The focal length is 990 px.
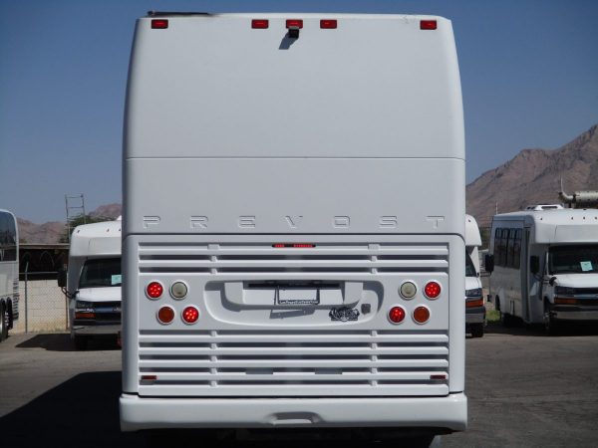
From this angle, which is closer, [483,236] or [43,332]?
[43,332]

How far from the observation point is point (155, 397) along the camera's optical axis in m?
8.13

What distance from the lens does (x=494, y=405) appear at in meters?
12.9

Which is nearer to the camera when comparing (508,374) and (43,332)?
(508,374)

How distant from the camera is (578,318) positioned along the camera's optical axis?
73.3 feet

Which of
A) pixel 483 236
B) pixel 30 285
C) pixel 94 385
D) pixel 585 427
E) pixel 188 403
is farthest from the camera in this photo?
pixel 483 236

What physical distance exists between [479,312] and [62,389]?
1056 cm

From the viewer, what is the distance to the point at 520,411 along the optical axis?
40.7 ft

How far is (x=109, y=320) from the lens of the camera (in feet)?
67.9

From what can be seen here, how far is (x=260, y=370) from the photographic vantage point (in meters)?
8.16

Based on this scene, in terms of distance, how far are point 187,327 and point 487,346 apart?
13475 millimetres

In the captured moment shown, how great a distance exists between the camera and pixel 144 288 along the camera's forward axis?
820cm

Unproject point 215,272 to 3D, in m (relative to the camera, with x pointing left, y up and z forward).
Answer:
(0.69, -0.40, 8.21)

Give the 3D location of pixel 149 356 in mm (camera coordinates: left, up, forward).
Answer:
(1241, -1101, 8195)

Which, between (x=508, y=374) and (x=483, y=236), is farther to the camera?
(x=483, y=236)

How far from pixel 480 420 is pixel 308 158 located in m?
5.03

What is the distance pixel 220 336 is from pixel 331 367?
952 mm

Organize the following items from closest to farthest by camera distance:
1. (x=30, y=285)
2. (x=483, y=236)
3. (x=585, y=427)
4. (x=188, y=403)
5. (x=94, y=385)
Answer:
(x=188, y=403)
(x=585, y=427)
(x=94, y=385)
(x=30, y=285)
(x=483, y=236)

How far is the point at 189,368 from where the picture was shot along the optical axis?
8.18 m

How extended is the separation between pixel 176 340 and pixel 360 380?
155cm

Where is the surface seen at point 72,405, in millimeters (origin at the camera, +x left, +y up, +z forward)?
(3074, -2466, 13430)

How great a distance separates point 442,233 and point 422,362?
109cm

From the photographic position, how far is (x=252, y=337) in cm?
818
